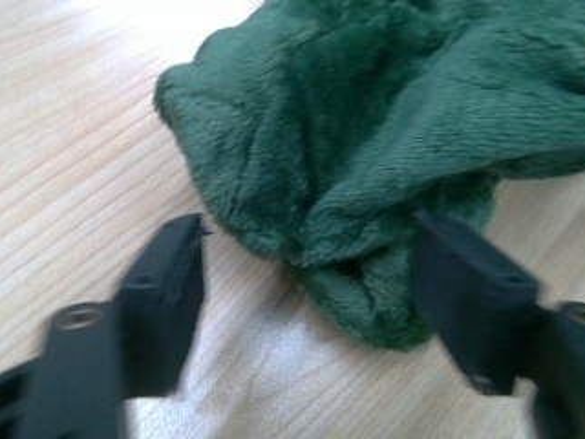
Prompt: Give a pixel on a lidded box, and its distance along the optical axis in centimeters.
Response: not in view

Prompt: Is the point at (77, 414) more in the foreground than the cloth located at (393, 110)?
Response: yes

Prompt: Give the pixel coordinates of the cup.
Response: cup not found

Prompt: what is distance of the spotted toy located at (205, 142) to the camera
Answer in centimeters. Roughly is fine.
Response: no spotted toy visible

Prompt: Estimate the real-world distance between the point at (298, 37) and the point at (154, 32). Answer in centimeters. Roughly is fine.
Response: 15 cm

